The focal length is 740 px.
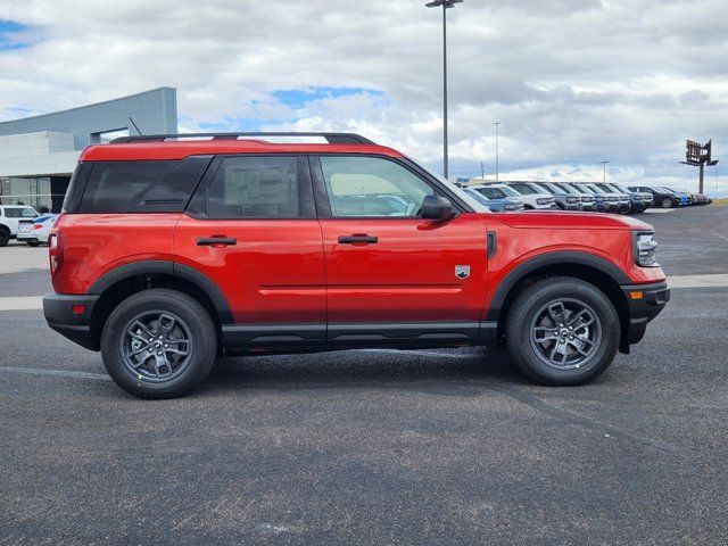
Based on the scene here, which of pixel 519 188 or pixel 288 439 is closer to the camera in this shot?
pixel 288 439

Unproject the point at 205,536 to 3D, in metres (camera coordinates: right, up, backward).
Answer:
(-0.67, -1.11, -3.11)

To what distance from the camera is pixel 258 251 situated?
527 centimetres

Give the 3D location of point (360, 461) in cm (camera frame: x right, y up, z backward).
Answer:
(-2, -101, -397)

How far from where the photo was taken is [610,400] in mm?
5148

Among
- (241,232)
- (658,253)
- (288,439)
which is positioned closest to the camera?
(288,439)

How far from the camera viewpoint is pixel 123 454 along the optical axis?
13.7 ft

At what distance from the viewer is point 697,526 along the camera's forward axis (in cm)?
313

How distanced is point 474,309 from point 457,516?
2353 millimetres

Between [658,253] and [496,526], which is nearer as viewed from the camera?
[496,526]

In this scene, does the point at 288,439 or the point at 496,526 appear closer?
the point at 496,526

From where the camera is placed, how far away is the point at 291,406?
16.8 feet

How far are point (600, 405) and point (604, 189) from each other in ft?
126

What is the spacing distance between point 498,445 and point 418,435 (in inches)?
19.6

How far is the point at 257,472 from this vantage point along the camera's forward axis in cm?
383

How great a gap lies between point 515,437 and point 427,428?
550mm

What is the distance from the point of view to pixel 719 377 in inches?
227

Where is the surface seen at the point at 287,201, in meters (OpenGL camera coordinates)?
(-0.57, 0.52, -5.43)

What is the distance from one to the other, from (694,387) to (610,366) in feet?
2.84

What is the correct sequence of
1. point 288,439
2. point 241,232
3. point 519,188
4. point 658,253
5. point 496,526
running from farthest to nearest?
point 519,188
point 658,253
point 241,232
point 288,439
point 496,526

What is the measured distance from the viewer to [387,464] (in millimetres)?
3910

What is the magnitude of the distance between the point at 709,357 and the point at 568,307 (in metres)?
1.81

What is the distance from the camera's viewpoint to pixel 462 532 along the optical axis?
3.09 m
